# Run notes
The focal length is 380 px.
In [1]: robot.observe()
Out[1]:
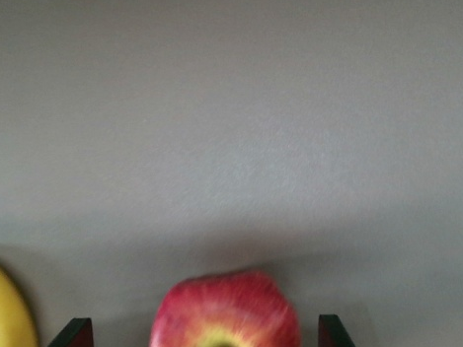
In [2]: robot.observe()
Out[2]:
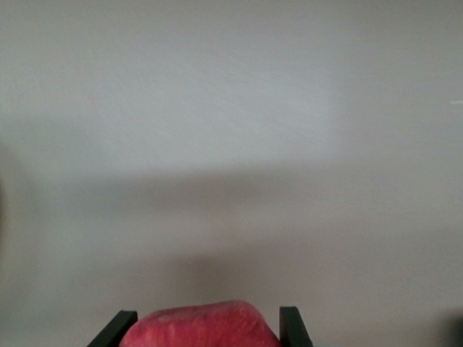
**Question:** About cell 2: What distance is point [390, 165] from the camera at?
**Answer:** 30.8cm

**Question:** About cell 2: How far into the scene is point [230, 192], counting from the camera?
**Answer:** 30.3cm

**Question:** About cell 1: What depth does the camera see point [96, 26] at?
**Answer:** 22.9cm

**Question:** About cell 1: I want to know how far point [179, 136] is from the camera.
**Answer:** 21.8cm

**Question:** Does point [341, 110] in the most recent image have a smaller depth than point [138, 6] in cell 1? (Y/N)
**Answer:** N

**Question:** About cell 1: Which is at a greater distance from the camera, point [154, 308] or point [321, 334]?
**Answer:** point [154, 308]

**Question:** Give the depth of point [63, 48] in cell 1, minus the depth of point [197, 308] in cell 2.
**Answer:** 8.7cm

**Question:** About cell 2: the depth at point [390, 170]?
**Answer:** 30.8cm

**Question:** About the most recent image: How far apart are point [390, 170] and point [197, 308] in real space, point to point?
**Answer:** 22.4cm

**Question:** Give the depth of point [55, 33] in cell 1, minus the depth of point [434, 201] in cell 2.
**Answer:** -8.1cm

